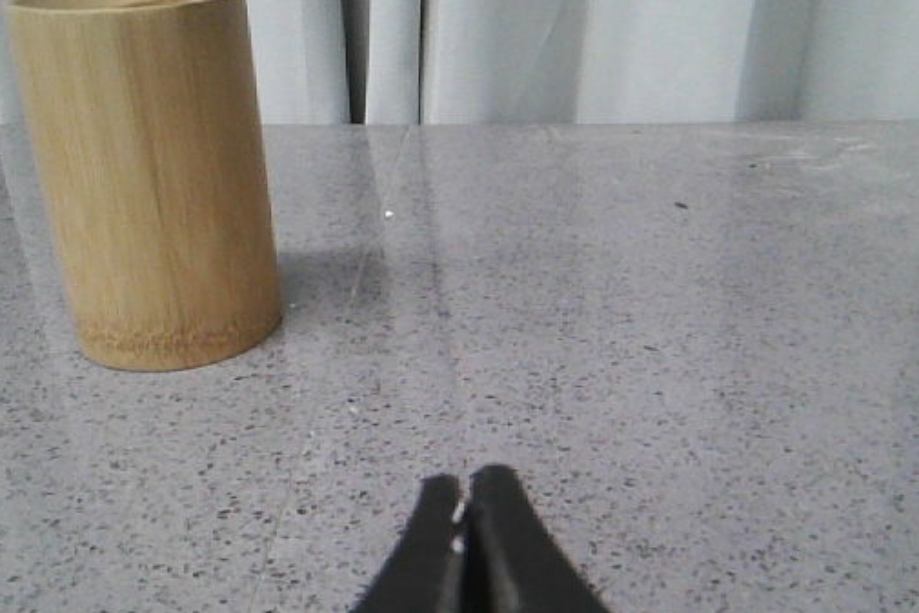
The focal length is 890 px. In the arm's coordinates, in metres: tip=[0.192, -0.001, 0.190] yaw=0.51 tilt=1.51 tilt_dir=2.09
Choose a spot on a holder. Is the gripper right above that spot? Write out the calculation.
Holder: pixel (146, 175)
Spot straight below the gripper: below the image
Gap right in the image ≈ -0.110 m
Gap up in the image ≈ 0.196 m
Image right, in the arm's axes = (cos(yaw), sin(yaw)) = (cos(0.51), sin(0.51)) = (0.873, 0.488)
Image up, in the arm's axes = (-sin(yaw), cos(yaw)) = (-0.488, 0.873)
Move = gap right × image right + gap up × image up = -0.110 × (0.873, 0.488) + 0.196 × (-0.488, 0.873) = (-0.192, 0.117) m
New position = tip + move = (0.192, -0.001) + (-0.192, 0.117) = (0.000, 0.116) m
Length of the move = √((-0.192)² + 0.117²) = 0.225 m
Lined up (within 0.02 m)? 0.225 ≥ 0.02, so no
